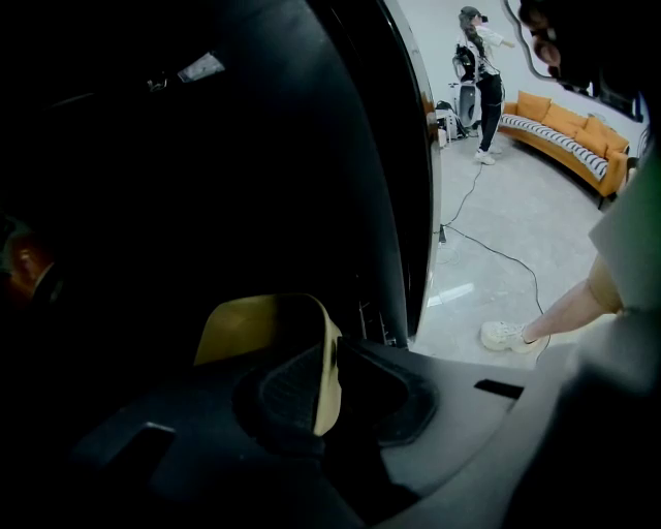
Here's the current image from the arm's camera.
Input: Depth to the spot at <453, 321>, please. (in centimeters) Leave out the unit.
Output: 71.1
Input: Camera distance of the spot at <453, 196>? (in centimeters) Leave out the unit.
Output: 123.5
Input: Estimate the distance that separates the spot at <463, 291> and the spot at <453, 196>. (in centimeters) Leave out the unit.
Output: 104.1
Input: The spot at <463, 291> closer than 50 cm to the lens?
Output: nope
